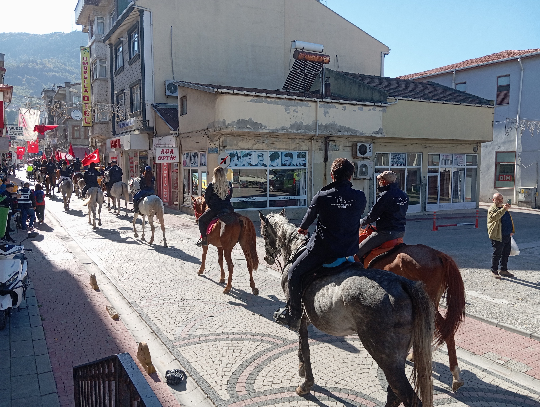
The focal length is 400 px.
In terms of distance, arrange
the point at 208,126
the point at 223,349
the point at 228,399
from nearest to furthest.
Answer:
the point at 228,399 < the point at 223,349 < the point at 208,126

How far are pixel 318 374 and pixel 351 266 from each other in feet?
5.44

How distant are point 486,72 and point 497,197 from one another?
21863 mm

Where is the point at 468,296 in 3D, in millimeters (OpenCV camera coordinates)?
(3826, 1788, 7750)

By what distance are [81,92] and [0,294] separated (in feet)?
133

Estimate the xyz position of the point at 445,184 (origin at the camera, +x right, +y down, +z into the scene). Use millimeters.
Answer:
(9414, -1009, 21562)

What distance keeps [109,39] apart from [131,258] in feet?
73.7

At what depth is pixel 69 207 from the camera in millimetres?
20656

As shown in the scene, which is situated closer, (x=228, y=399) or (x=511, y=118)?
(x=228, y=399)

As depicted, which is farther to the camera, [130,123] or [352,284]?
[130,123]

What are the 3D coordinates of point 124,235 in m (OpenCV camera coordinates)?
(-5.03, 1.11, 13.96)

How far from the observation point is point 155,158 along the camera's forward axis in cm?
2150

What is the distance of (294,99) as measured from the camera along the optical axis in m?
16.8

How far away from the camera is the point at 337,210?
403cm

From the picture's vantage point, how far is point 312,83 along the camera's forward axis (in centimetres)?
2145

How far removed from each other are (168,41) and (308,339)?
71.0ft

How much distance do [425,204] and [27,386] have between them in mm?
19753

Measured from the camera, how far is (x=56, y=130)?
67.4m

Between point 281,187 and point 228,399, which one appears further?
point 281,187

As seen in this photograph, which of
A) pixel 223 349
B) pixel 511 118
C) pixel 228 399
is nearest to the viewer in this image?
pixel 228 399

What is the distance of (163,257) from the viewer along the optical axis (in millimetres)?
10812

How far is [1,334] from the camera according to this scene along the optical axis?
19.0 feet

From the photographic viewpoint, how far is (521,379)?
468cm
